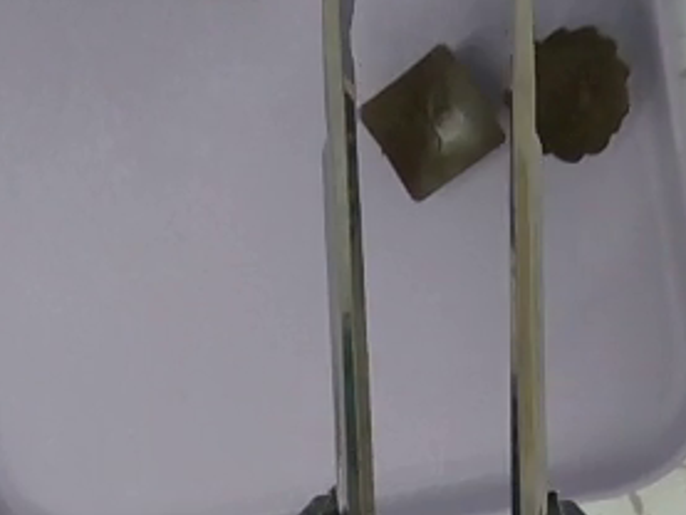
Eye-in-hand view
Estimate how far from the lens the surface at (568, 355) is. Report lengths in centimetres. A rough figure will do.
Approximately 26 centimetres.
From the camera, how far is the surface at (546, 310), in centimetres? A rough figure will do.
Approximately 26 centimetres.
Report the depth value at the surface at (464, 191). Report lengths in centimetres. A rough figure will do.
Approximately 25 centimetres.
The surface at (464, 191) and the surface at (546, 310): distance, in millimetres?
Approximately 39 millimetres.
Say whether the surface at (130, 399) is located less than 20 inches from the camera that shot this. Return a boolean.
True
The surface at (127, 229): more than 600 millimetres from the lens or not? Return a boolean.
False
